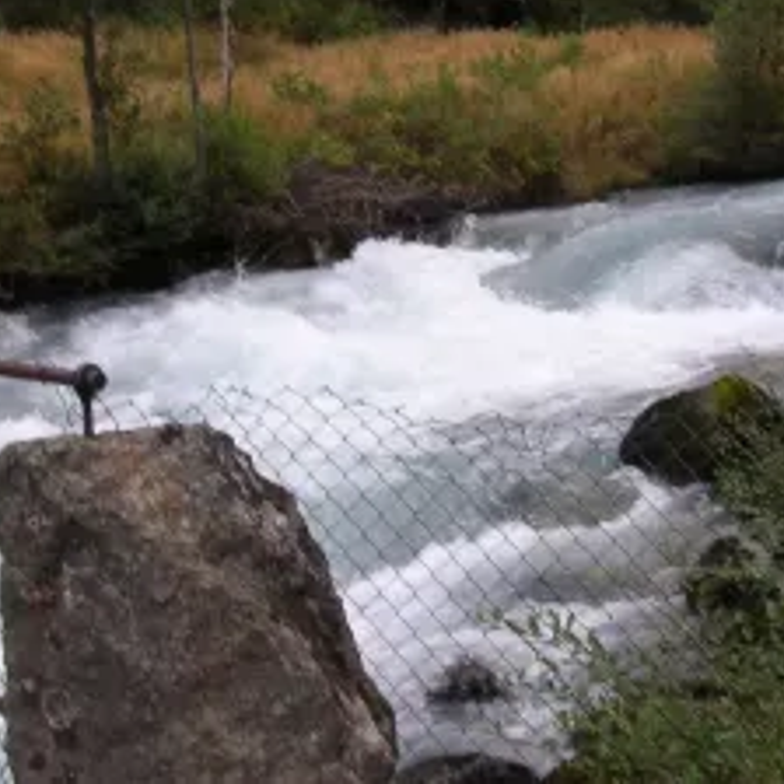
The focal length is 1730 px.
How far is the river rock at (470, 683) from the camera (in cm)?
773.8
